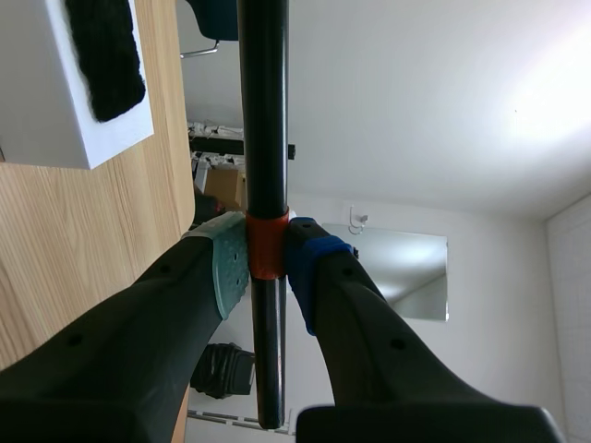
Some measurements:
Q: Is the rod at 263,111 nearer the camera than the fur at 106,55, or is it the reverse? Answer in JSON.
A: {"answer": "rod"}
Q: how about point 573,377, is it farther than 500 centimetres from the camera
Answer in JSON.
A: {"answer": false}
